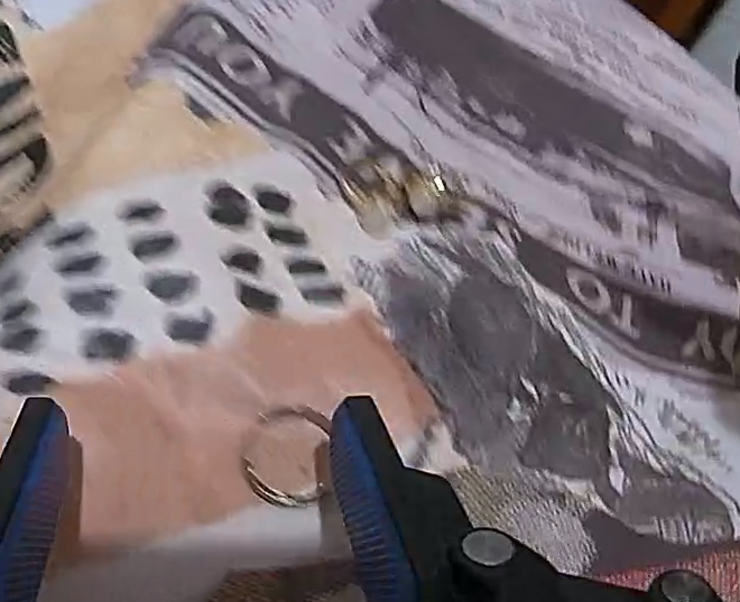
Question: How far from the camera would you say pixel (628, 224) is? Use a full sentence.
Answer: The scene depth at pixel (628, 224) is 0.226 m.

Question: In this picture, how far from the camera is pixel (370, 168)? Use a full sentence.
Answer: Pixel (370, 168) has a depth from the camera of 0.199 m.

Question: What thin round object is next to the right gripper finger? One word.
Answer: Ring

Question: camera distance: pixel (271, 385) less than the printed blanket seen at (537, 104)?
Answer: yes

Question: Figure out whether pixel (589, 595) or pixel (286, 293) is nearer the camera. Use a full sentence.
Answer: From the camera's viewpoint, the closer of pixel (286, 293) and pixel (589, 595) is pixel (589, 595).

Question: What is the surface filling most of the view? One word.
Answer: Fabric

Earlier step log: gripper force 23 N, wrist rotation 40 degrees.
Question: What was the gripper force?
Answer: 23 N

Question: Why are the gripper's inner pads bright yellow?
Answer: They're blue, not yellow.

